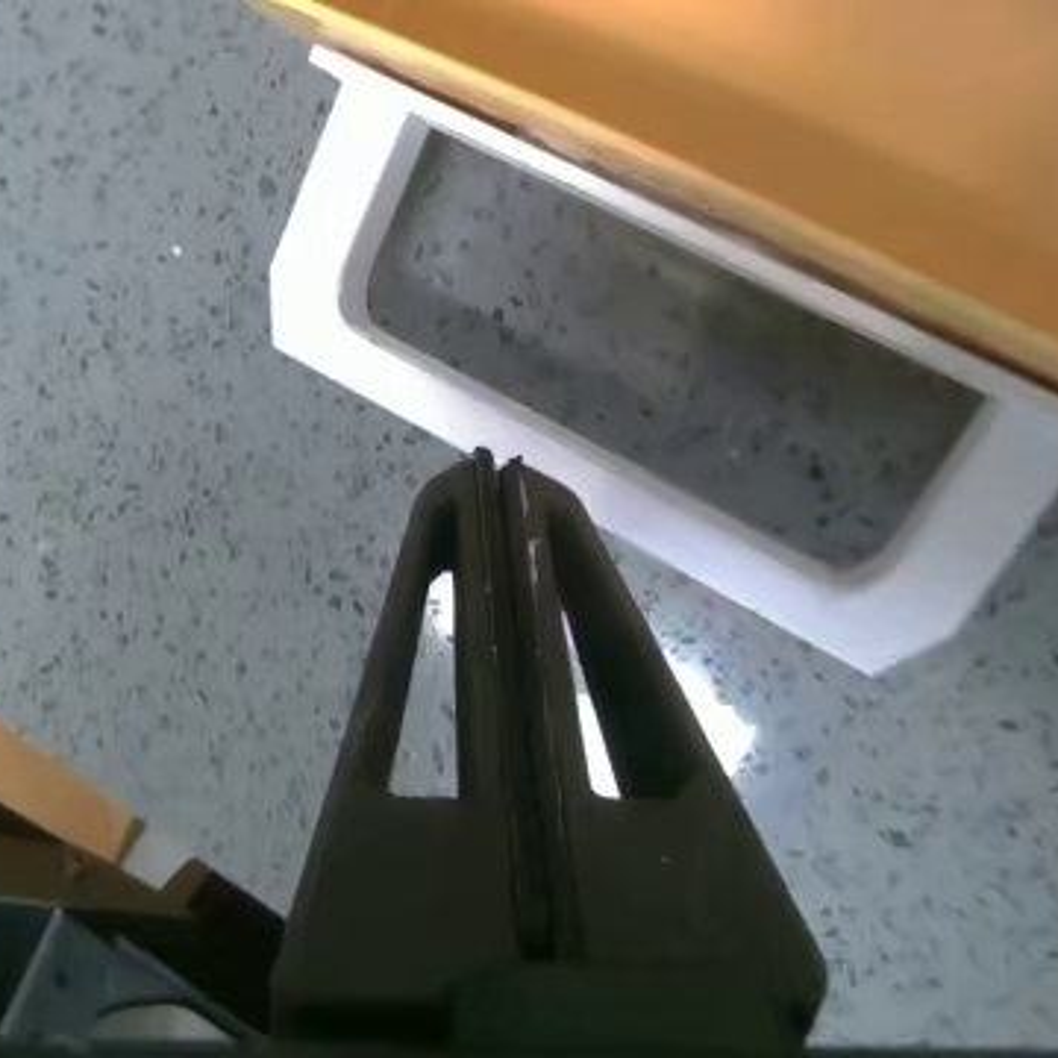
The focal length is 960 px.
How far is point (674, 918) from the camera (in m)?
0.066
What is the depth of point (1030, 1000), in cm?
20.5
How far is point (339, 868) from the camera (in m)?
0.070
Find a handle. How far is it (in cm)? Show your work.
Location: (874, 612)
Edge pixels: (296, 201), (1009, 557)
Span in the image = √((1009 − 296)² + (557 − 201)²) = 797 px
True span ≈ 14.5 cm
Depth = focal length × true span / span in the image = 960 × 14.5 / 797 = 17.5 cm
